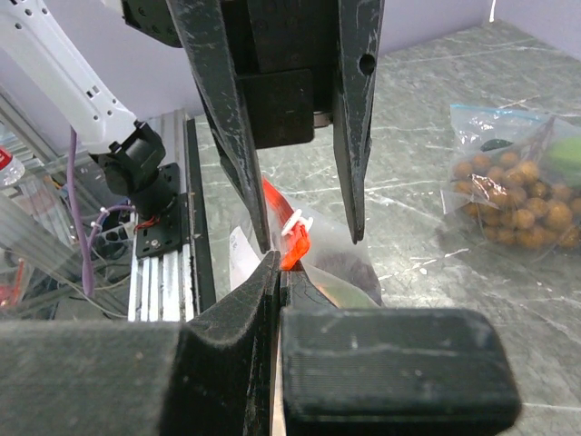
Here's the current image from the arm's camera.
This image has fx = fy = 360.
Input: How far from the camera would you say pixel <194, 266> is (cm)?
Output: 50.0
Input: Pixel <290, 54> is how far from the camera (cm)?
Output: 17.6
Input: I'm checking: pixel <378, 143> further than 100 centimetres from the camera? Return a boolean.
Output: false
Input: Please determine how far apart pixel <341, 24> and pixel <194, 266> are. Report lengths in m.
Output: 0.412
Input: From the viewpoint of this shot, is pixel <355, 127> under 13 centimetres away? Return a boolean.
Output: false
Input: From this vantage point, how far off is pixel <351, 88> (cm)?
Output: 16.3
